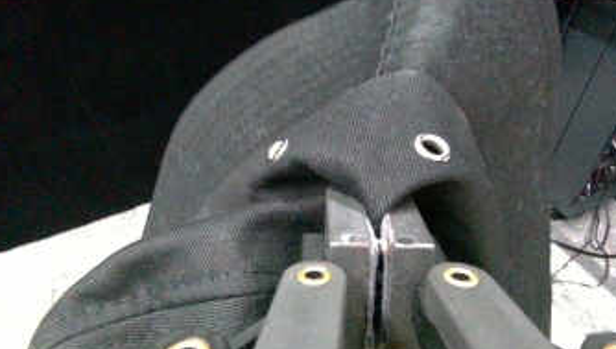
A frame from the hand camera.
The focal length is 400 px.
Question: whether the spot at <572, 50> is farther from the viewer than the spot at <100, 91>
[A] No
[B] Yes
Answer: B

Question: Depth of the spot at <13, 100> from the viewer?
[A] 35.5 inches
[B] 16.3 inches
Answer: A

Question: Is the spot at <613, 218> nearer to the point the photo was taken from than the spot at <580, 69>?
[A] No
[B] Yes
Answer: A

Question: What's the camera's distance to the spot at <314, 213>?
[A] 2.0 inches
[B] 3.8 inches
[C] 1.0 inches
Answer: B

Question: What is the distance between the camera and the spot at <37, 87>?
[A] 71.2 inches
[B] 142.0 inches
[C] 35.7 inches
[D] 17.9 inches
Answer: C

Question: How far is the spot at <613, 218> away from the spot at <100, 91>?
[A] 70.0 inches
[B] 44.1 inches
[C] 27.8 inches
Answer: A

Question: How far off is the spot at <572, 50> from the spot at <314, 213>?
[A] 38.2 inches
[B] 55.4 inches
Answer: B

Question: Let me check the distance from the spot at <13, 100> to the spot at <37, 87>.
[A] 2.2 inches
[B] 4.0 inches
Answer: A

